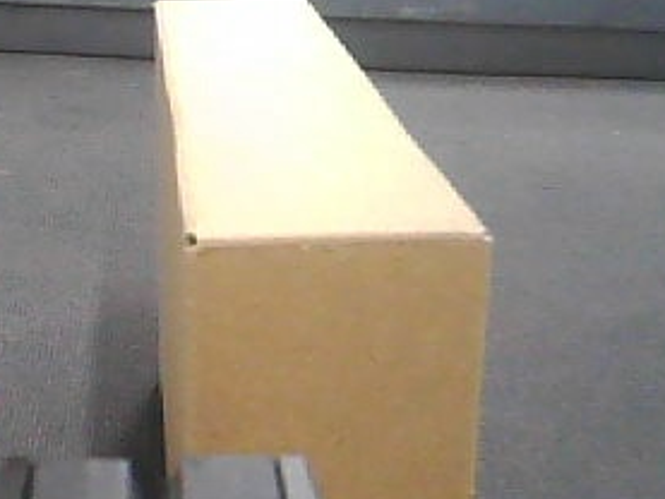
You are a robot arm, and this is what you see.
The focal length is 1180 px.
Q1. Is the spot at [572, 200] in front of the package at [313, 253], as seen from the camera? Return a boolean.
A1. false

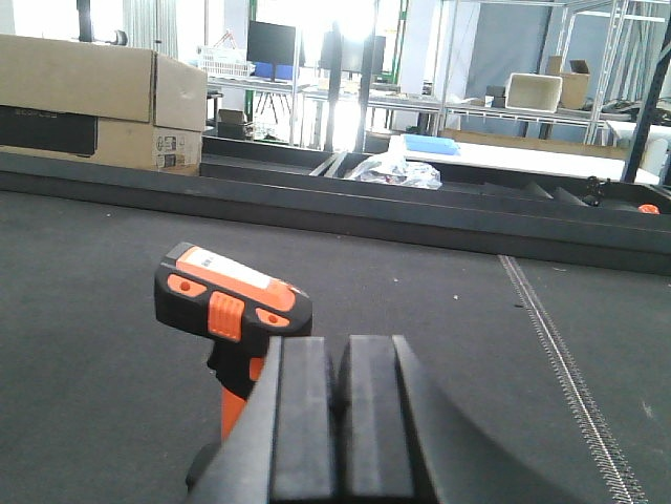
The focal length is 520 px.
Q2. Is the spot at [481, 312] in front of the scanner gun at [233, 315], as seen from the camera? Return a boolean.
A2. false

